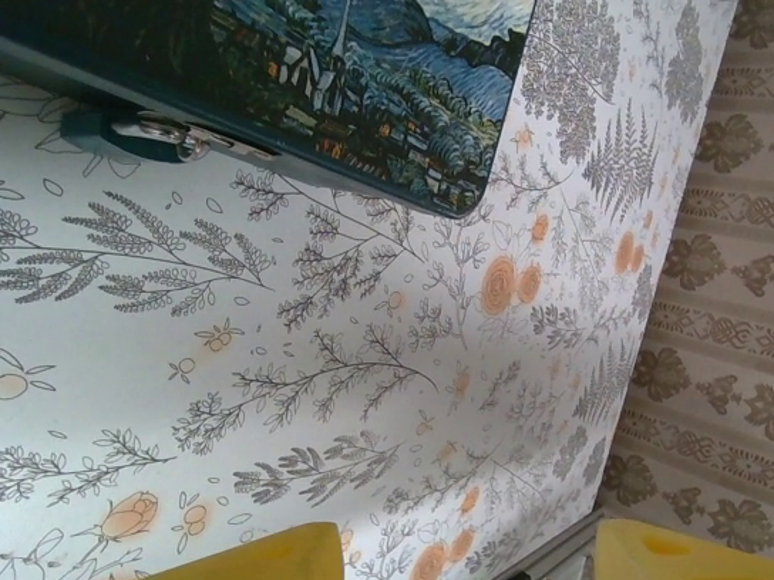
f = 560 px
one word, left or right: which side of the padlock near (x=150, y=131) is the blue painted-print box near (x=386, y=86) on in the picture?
right

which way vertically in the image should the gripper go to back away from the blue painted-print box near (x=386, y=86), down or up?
down

